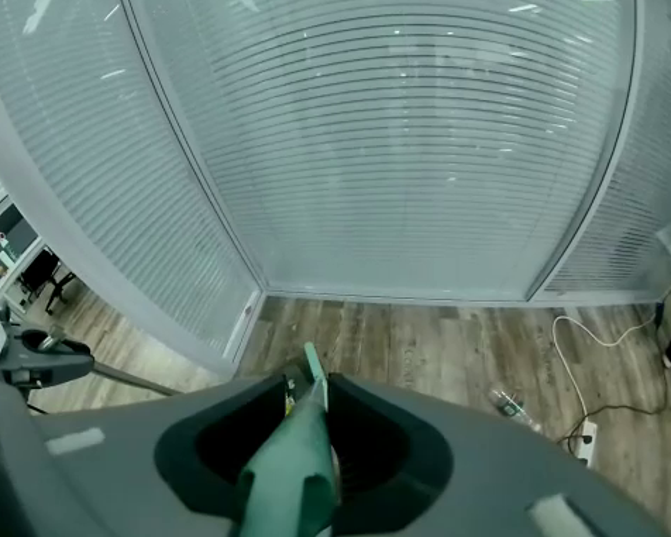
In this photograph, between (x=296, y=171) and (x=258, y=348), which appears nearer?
(x=296, y=171)

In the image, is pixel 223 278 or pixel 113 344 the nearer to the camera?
pixel 223 278

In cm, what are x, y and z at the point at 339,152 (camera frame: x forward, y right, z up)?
(52.6, 1.4, 30.3)

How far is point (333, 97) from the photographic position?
42.5 centimetres

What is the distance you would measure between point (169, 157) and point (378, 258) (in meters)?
0.77

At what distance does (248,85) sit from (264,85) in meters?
0.04

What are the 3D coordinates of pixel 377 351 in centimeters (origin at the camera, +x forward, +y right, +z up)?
(79.0, 16.4, -31.7)

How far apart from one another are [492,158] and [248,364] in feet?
3.54

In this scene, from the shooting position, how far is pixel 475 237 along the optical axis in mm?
651

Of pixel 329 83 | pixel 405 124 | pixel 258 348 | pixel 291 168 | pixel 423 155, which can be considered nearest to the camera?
pixel 329 83

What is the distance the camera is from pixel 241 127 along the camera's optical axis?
1.605ft

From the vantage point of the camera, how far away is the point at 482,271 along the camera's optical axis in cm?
75.3

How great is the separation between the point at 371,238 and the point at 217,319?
0.65 metres

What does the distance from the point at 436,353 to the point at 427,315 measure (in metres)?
0.17

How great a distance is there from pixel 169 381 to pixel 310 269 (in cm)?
85.0

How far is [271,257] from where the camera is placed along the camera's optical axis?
2.851ft

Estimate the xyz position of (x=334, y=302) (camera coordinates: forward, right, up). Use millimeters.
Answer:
(970, -2, -154)

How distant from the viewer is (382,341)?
2.676 ft

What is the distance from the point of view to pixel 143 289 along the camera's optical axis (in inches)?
16.83

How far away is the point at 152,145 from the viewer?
16.12 inches

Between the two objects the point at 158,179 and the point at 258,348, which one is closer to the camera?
the point at 158,179

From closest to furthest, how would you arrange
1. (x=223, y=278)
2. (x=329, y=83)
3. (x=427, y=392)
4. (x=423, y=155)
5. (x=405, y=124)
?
1. (x=329, y=83)
2. (x=405, y=124)
3. (x=423, y=155)
4. (x=427, y=392)
5. (x=223, y=278)

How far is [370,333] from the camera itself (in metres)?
0.85
